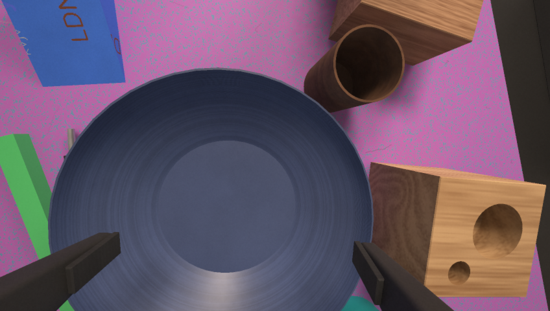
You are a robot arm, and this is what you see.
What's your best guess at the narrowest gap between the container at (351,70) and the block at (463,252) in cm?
4.9
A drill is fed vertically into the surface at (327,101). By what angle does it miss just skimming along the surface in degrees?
0
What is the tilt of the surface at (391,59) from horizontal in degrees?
90
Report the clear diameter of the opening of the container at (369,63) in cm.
3.7
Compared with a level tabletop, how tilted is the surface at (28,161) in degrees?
90
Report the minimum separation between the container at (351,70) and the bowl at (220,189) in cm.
0.9
